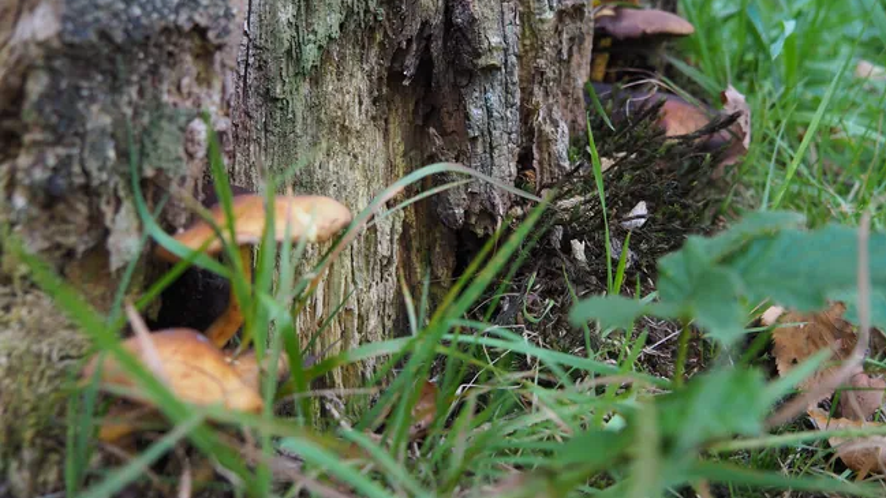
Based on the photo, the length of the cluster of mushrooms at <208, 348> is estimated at 9.4 cm.
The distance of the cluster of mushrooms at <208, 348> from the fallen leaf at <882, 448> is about 26.4 cm.
